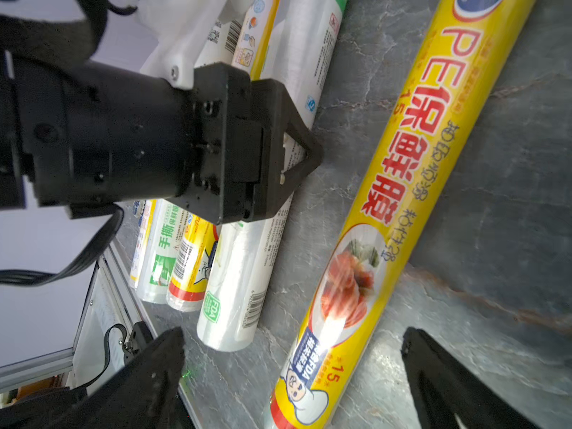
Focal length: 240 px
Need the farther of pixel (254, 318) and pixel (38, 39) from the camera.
Pixel (254, 318) is more distant.
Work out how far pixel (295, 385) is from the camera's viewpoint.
About 14.9 cm from the camera.
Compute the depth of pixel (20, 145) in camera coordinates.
It's 7.8 cm away.
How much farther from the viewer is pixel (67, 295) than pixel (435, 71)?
Pixel (67, 295) sits 36.7 cm further back.
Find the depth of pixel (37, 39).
Looks like 7.0 cm.
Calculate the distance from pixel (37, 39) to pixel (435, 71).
Roughly 15.2 cm in a straight line.
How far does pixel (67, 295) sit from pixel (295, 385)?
Around 54.7 cm, point to point.
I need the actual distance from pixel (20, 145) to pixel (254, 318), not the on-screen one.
About 16.5 cm.
